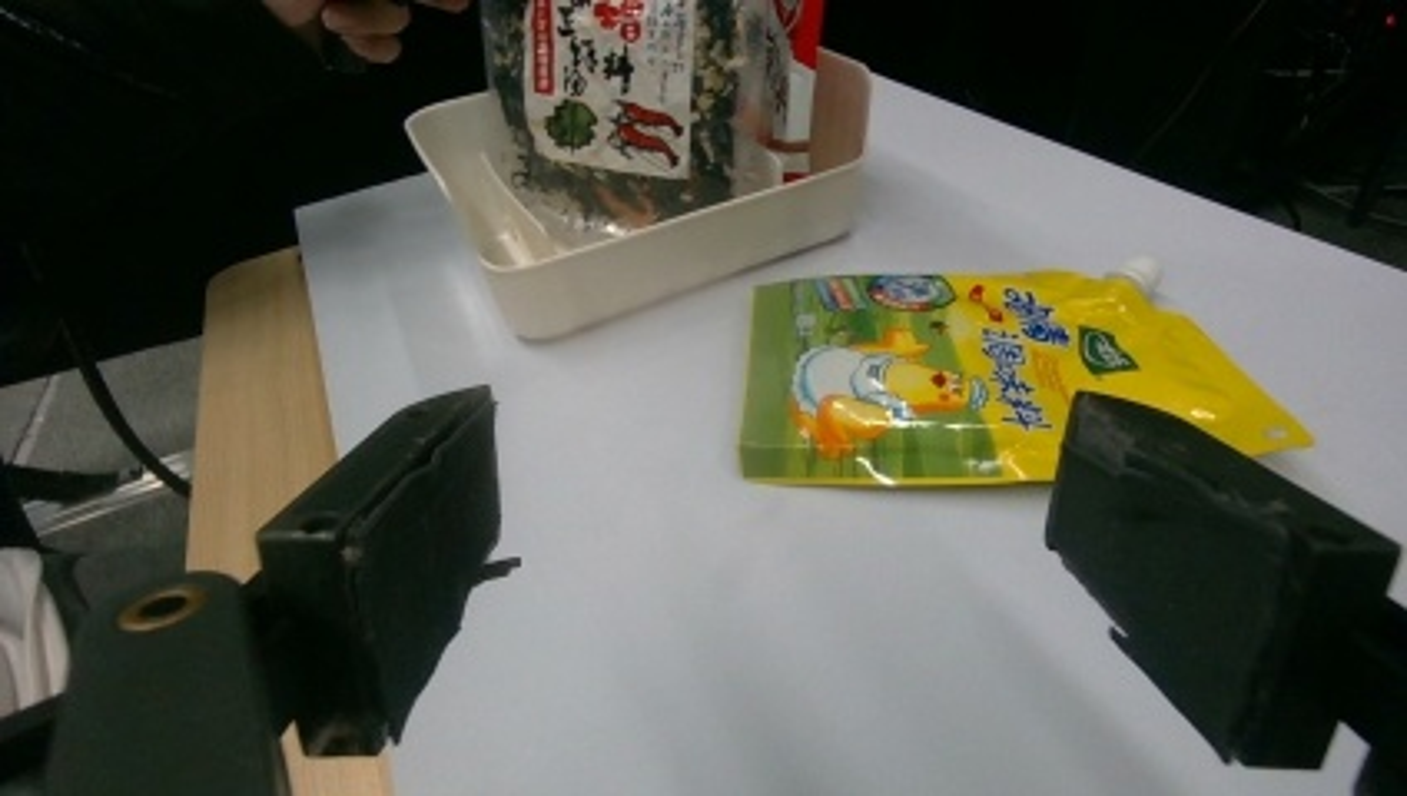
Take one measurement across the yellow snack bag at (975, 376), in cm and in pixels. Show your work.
Real size ≈ 20.1 cm
Opposite edges: (748, 387), (1235, 365)
Apparent size = √((1235 - 748)² + (387 - 365)²) = 487 px
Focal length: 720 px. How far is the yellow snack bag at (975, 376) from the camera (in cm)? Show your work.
Distance = focal length × real size / apparent size = 720 × 20.1 / 487 = 29.7 cm
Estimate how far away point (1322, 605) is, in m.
0.059
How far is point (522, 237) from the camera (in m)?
0.449
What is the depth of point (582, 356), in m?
0.367
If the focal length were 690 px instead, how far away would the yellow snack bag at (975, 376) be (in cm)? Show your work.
Distance = focal length × real size / apparent size = 690 × 20.1 / 487 = 28.5 cm
